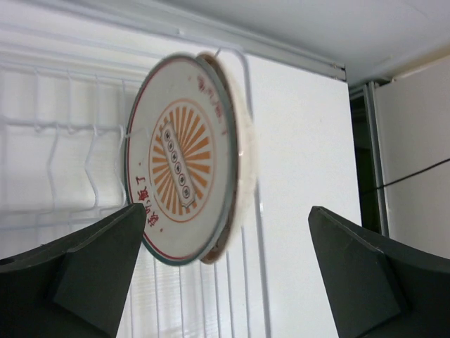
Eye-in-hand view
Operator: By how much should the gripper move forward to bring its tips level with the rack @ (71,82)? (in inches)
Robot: 8.6 in
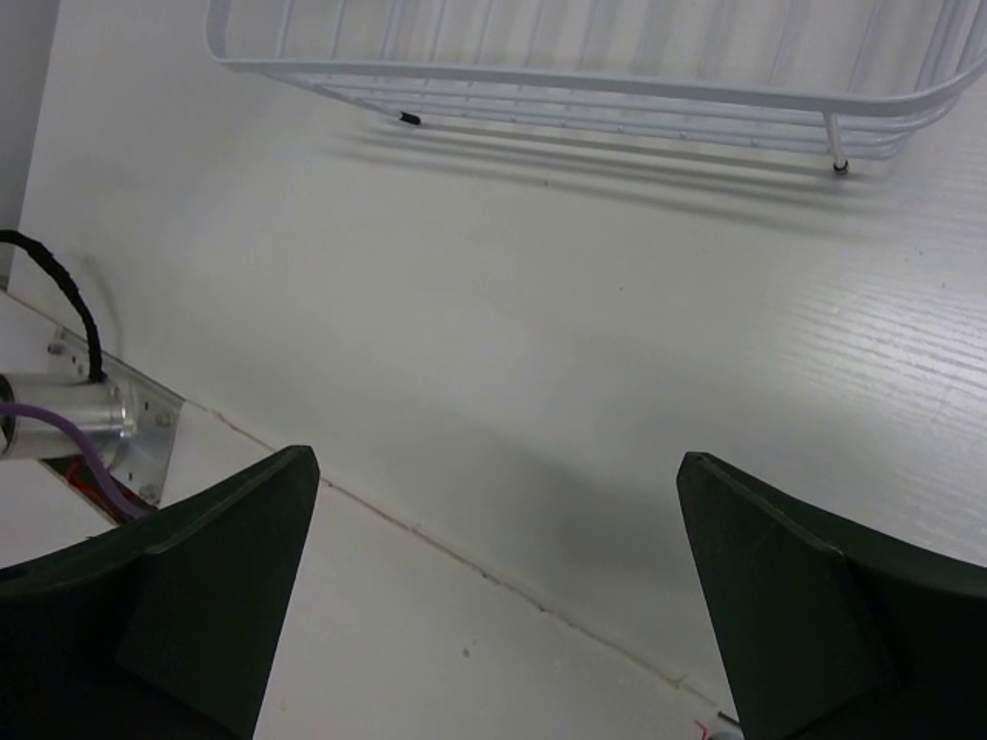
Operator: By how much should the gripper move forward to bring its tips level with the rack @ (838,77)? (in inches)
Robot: 6.8 in
